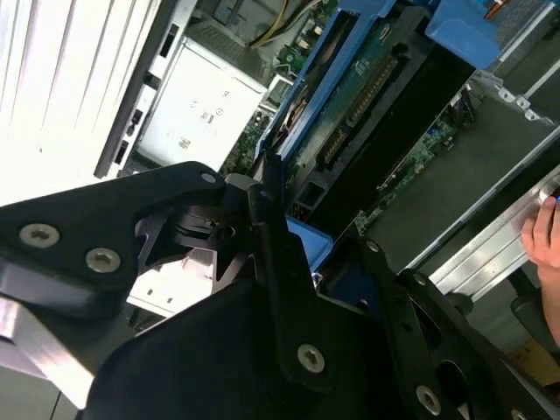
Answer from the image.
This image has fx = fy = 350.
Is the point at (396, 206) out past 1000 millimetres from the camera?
nope
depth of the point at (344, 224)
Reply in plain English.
The camera depth at the point at (344, 224) is 129 millimetres.
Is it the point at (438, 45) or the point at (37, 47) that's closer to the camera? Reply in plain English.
When the point at (438, 45) and the point at (37, 47) are compared by distance to the camera, the closer is the point at (438, 45).
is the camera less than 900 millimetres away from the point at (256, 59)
yep
